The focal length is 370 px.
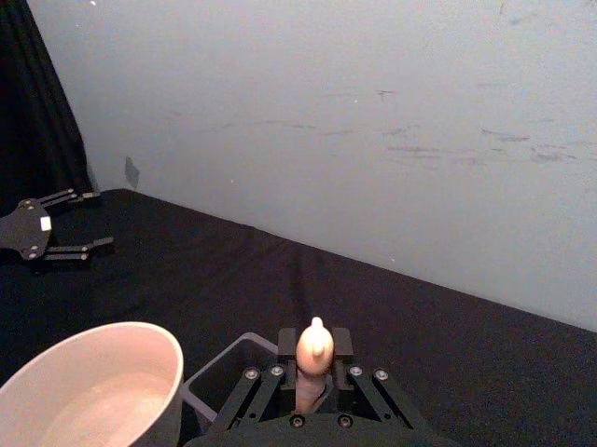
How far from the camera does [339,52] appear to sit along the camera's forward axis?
0.405m

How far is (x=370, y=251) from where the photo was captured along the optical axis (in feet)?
1.613

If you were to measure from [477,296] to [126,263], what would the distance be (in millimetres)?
485

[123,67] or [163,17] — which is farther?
[123,67]

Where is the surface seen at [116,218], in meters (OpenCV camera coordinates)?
(-0.353, -0.011, 0.715)

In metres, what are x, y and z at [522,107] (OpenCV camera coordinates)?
(0.199, -0.102, 0.320)

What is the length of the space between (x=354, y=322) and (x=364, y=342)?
0.029 metres

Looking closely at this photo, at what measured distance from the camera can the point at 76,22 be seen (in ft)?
2.328

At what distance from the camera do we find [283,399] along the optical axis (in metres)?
0.131

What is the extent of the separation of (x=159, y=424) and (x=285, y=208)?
0.368 meters

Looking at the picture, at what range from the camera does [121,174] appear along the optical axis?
0.857 meters

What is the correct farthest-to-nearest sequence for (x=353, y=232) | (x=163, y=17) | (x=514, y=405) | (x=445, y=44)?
(x=163, y=17)
(x=353, y=232)
(x=445, y=44)
(x=514, y=405)

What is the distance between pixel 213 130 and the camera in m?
0.591

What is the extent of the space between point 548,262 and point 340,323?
0.215 metres

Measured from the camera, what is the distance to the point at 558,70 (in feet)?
0.968

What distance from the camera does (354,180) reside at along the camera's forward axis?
0.462m

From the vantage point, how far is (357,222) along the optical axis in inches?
19.09

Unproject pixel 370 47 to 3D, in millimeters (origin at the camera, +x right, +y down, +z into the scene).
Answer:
(77, -185, 382)

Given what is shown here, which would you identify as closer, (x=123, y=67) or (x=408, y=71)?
(x=408, y=71)

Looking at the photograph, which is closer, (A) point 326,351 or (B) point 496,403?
(A) point 326,351

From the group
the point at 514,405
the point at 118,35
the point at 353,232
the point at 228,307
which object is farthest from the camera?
the point at 118,35

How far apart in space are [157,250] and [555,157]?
527mm

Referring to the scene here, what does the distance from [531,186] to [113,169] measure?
2.796ft
